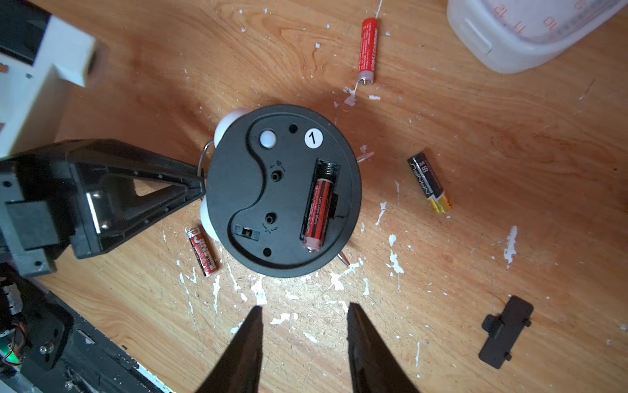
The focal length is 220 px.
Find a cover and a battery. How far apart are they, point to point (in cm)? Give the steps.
Cover: at (506, 333), depth ~ 17.9 cm
Battery: at (317, 212), depth ~ 15.2 cm
Gap in the image plane ~ 18.2 cm
Depth gap = 17.9 - 15.2 = 2.7 cm
Total distance = sqrt(gap in the image plane**2 + depth gap**2) = sqrt(18.2**2 + 2.7**2) = 18.4 cm
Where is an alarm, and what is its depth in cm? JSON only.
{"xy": [271, 190], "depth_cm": 16.3}
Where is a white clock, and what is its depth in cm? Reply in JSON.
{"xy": [526, 30], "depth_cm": 14.9}
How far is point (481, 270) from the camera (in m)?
0.183
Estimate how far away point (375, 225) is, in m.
0.199
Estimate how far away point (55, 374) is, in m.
0.277
